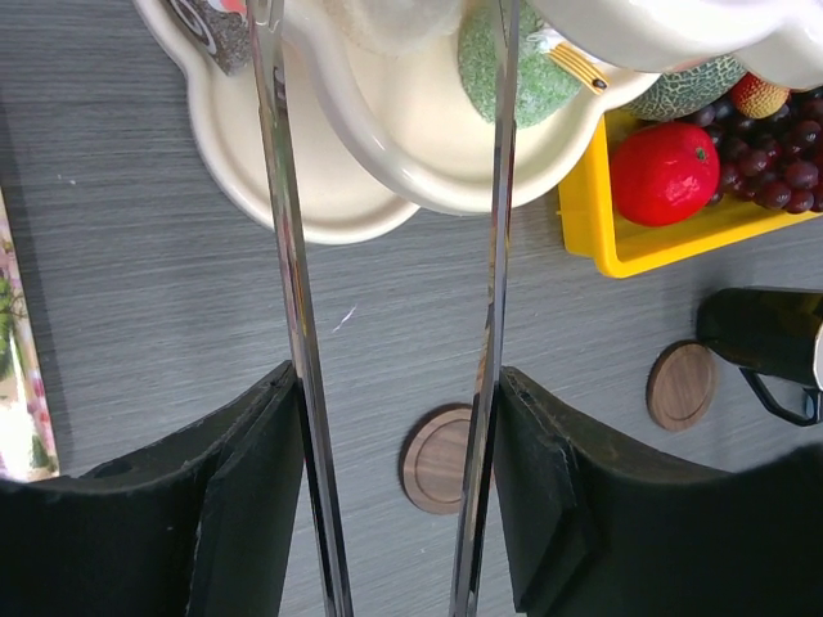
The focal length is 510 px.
<question>I want a half-size crop that excludes the wooden coaster at pixel (682,386). Which half do I discard, right or left?</question>
<answer>right</answer>
<question>Are both of these false from the camera's view: 'the black mug is right of the gripper' and 'the gripper is left of the black mug'?</question>
<answer>no</answer>
<question>Were the photo reflected across its vertical midline, where would the wooden coaster at pixel (682,386) end up, right or left?</question>
<answer>left</answer>
